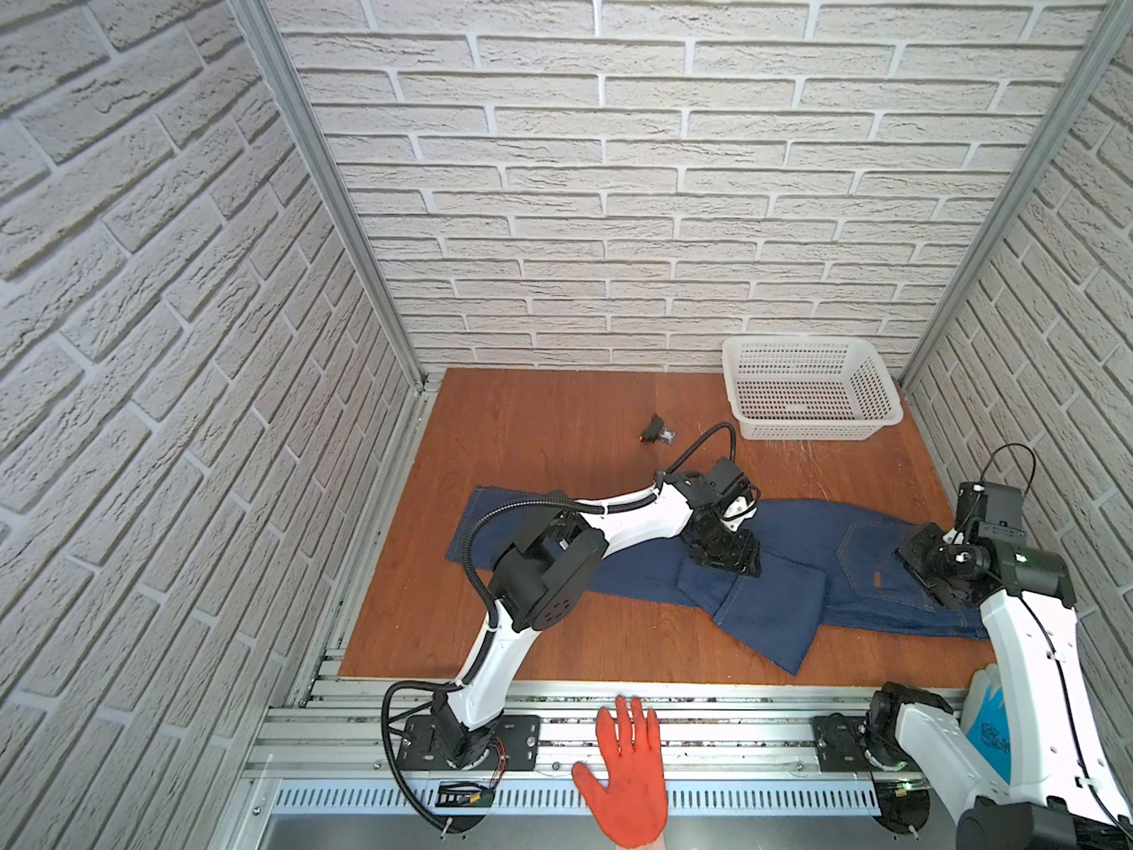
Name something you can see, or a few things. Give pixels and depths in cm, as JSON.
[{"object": "small black clip object", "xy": [655, 431], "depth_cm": 112.1}, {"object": "white plastic laundry basket", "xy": [777, 387], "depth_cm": 123.4}]
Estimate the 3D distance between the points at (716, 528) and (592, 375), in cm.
58.7
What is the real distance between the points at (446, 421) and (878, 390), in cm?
96.8
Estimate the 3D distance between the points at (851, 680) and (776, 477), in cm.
39.7
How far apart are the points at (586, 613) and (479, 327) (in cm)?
68.2
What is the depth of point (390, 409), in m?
1.161
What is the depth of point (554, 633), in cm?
85.9
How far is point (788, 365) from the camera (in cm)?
123.5
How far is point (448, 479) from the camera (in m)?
1.058
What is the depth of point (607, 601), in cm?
89.7
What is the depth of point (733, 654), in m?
0.842
